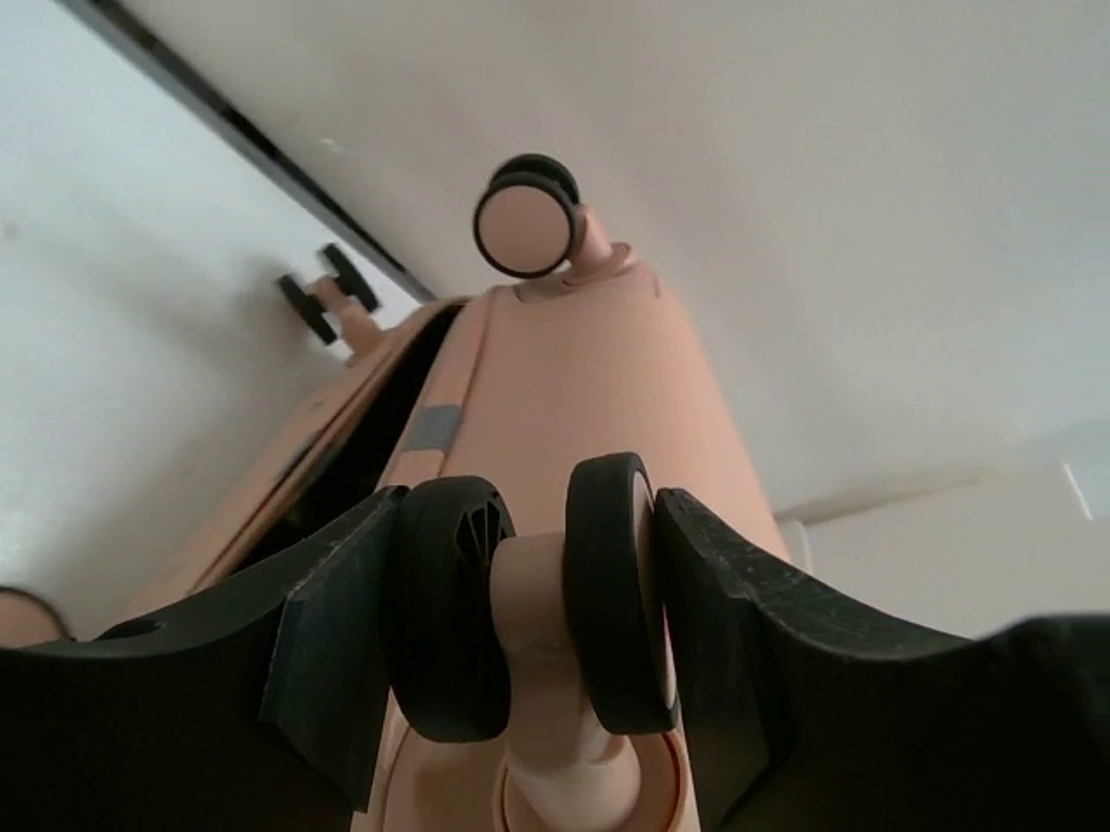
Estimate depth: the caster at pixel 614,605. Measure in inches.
4.7 in
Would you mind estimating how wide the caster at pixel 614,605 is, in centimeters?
1.6 cm
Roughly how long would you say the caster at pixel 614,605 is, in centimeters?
5.2 cm
